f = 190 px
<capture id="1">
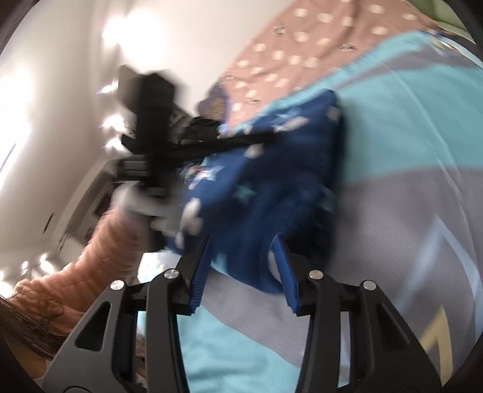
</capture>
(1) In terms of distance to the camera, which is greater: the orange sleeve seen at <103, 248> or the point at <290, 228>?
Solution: the orange sleeve seen at <103, 248>
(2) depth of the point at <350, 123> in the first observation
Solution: 8.9 inches
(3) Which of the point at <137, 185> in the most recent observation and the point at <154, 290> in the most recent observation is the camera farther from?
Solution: the point at <137, 185> in the most recent observation
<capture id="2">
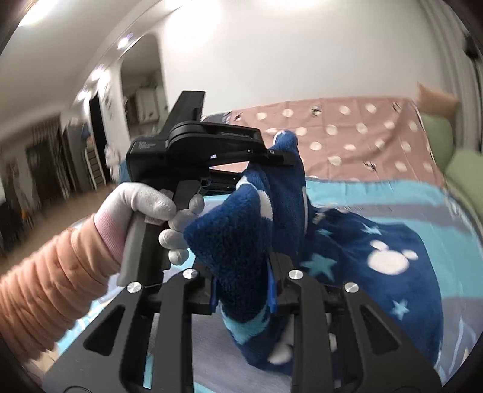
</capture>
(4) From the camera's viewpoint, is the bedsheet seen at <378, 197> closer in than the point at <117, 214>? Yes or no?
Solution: no
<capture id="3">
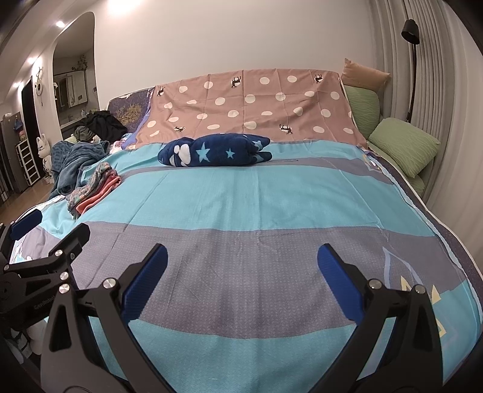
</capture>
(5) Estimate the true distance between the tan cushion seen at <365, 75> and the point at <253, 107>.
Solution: 36.8 inches
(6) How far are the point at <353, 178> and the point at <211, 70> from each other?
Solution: 51.4 inches
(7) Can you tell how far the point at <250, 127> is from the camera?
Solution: 37.5 inches
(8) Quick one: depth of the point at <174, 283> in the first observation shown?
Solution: 2.8 inches
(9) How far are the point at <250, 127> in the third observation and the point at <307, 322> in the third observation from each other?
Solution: 36.6 inches
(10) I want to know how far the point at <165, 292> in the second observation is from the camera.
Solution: 2.6 inches
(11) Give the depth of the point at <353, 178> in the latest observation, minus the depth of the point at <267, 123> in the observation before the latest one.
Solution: -31.5 inches
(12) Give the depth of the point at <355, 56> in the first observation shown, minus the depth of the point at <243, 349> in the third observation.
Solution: 13.7 inches
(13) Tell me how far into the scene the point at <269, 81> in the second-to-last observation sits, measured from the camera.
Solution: 50.3 inches
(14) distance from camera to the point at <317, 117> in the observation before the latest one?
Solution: 43.1 inches
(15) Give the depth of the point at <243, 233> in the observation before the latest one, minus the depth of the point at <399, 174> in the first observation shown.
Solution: -1.4 inches
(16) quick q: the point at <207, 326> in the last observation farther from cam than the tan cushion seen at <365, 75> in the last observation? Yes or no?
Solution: no
